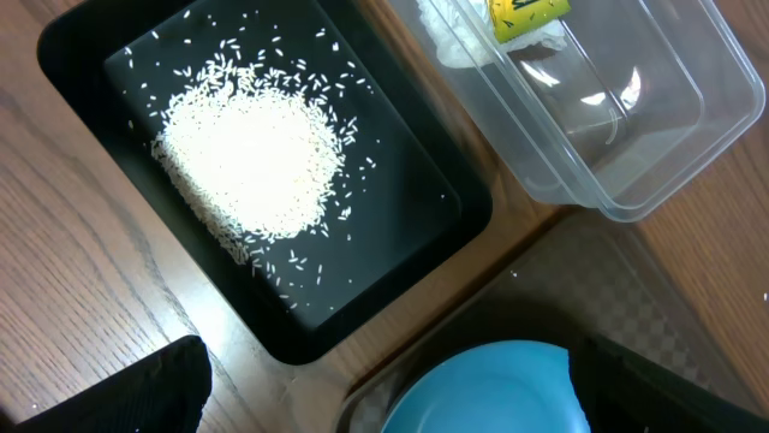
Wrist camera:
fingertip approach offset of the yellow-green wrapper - 0.237m
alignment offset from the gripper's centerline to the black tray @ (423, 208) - Right: 0.028m, then down: 0.057m
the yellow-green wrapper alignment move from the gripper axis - Right: 0.087m, then up: 0.074m
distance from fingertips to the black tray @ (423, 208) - 0.219m
